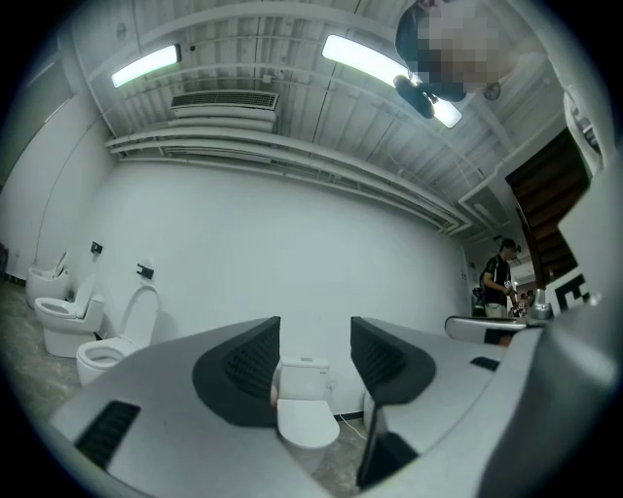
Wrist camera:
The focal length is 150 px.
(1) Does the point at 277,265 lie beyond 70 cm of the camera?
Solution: Yes
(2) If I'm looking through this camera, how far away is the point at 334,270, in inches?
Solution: 54.5 in
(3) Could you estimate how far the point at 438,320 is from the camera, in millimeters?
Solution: 1471 mm
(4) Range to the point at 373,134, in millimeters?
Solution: 1316 mm
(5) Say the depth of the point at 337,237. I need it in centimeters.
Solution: 151.5 cm
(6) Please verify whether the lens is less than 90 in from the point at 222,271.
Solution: Yes
